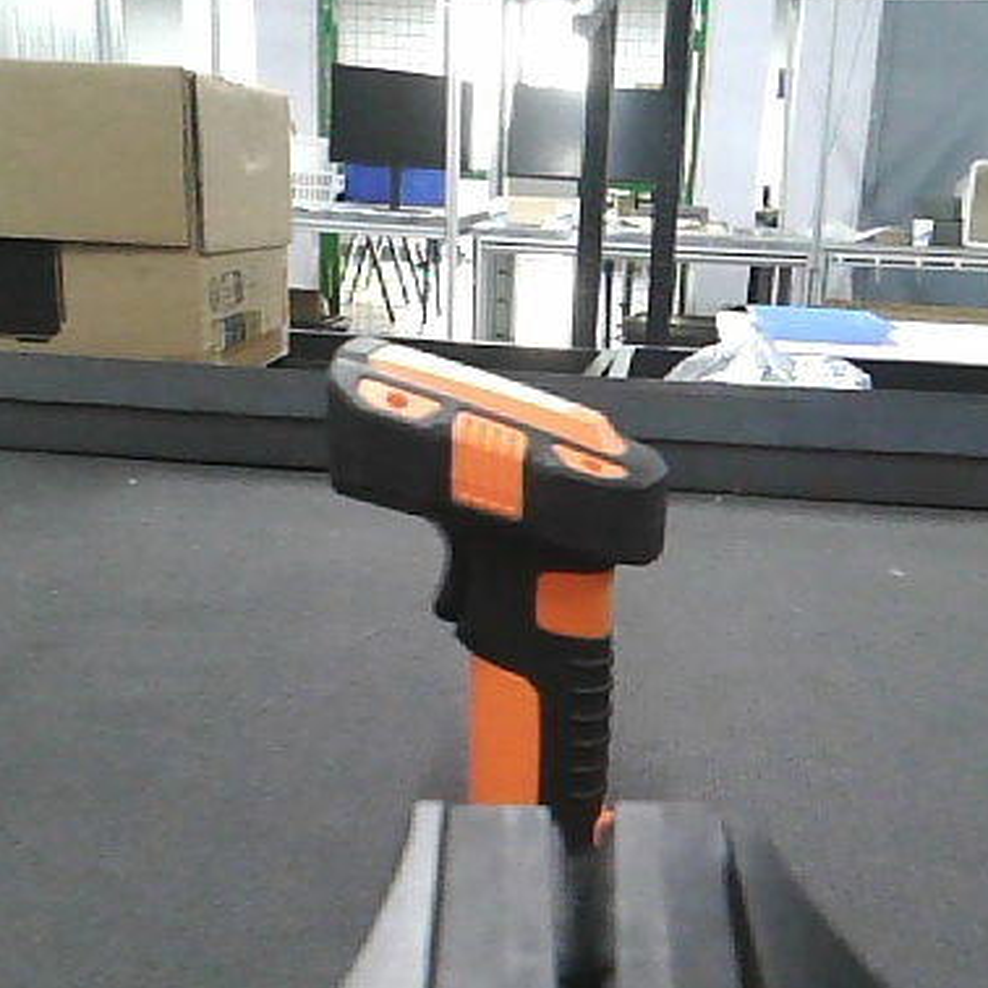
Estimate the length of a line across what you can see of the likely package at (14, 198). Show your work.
True span ~ 21.9 cm
Edge pixels: (7, 349), (21, 62)
Span in pixels = sqrt((21 - 7)**2 + (349 - 62)**2) = 287 px
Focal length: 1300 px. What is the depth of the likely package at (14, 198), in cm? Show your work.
Distance from the camera = focal length * true span / span in pixels = 1300 * 21.9 / 287 = 99.2 cm
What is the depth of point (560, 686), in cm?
39.4
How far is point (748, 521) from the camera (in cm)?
91.1
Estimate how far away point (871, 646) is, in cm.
68.9
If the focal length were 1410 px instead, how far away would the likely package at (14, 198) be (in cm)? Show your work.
Distance from the camera = focal length * true span / span in pixels = 1410 * 21.9 / 287 = 107.6 cm
